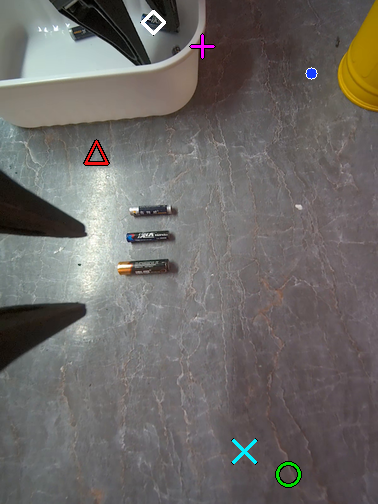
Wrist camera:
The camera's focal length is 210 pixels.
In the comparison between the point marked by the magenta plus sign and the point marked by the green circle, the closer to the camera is the point marked by the green circle.
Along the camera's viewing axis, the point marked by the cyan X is 19 centimetres out.
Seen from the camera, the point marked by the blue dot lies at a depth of 25 centimetres.
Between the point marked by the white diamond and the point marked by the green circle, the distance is 51 centimetres.
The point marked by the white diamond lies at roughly 27 centimetres from the camera.
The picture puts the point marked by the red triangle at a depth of 26 centimetres.
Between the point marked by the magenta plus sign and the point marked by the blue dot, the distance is 13 centimetres.
